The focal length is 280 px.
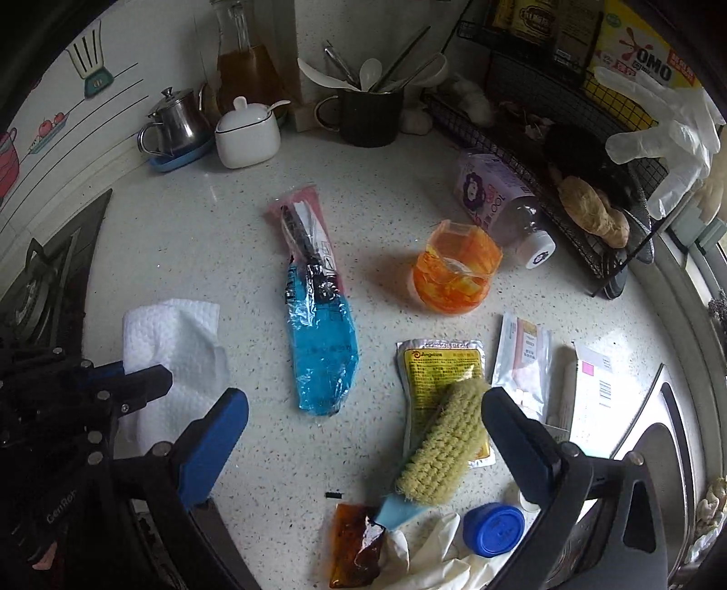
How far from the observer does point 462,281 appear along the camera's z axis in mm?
185

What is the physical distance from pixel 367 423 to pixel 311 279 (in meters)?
0.121

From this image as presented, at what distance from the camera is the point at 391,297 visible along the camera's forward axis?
230 mm

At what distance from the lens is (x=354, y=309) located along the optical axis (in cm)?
22.4

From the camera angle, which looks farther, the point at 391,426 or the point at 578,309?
the point at 578,309

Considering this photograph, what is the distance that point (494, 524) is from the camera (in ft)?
0.427

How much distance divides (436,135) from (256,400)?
0.438 metres

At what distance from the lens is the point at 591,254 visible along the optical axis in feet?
0.750

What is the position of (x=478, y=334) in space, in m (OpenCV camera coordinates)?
(0.094, 0.021, 0.217)

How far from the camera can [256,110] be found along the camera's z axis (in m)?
0.276

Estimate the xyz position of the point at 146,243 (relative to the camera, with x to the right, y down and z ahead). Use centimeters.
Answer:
(-27.1, -8.2, 26.0)

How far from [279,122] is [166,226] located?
24.6 centimetres

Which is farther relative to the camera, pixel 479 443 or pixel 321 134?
pixel 321 134

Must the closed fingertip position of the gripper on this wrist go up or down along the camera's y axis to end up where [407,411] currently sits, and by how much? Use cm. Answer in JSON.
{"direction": "down", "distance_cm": 3.6}

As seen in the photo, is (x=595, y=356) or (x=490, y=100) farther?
(x=490, y=100)

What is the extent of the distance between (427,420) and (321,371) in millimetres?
82

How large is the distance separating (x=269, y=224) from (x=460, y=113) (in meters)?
0.309

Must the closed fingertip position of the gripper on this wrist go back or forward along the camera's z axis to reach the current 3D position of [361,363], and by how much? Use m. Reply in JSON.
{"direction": "forward", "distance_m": 0.074}

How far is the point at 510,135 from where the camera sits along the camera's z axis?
0.273 metres

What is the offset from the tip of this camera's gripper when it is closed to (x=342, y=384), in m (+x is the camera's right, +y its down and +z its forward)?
(-0.017, 0.016, 0.061)

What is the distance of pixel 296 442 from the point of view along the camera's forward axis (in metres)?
0.174

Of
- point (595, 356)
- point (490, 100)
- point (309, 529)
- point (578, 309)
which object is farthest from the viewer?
point (490, 100)

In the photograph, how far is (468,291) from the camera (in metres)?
0.190

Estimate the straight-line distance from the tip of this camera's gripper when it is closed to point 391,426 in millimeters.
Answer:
71

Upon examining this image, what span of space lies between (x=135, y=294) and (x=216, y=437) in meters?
0.256

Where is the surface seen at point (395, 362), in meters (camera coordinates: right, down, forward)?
(0.023, 0.040, 0.204)

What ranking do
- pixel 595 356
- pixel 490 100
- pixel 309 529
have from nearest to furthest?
pixel 309 529 → pixel 595 356 → pixel 490 100
